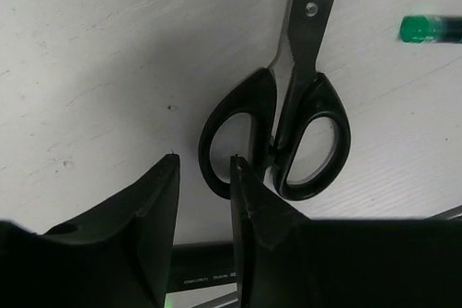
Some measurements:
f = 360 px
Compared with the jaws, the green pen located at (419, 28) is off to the right.
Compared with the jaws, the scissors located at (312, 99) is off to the right.
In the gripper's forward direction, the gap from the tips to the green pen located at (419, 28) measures 1.0 in.
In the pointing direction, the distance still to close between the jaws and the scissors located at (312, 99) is 0.5 in.
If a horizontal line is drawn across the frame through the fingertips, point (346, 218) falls below it.
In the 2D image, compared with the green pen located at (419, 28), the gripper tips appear lower.
